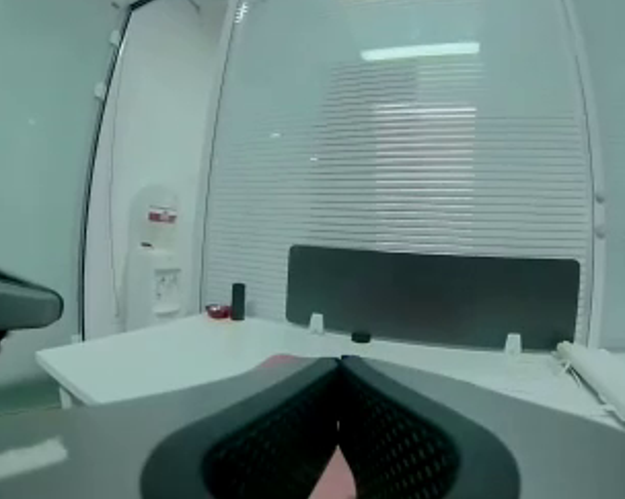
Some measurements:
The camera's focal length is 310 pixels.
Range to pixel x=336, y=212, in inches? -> It's about 35.7 in away.
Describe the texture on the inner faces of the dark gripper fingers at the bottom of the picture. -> A grid of small raised bumps or dimples
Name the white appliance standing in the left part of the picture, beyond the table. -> It is a water dispenser.
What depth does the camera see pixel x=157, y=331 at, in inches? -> 31.8 in from the camera.
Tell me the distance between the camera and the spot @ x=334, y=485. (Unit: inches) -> Depth: 12.4 in.
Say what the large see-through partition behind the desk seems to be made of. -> It seems to be made of glass.
